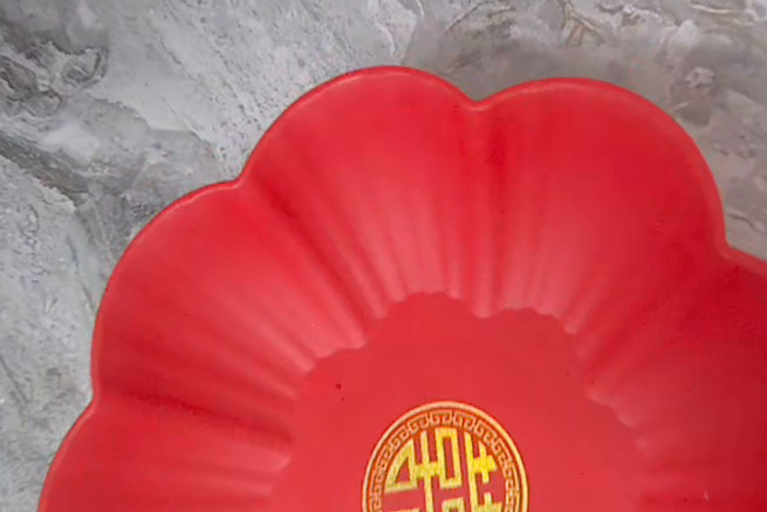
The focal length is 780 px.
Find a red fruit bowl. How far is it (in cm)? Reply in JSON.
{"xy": [225, 380], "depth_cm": 29.2}
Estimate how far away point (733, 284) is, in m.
0.21
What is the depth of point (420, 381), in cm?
28.4
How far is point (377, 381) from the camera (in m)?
0.29
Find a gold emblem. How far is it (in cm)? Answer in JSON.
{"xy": [445, 497], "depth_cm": 27.1}
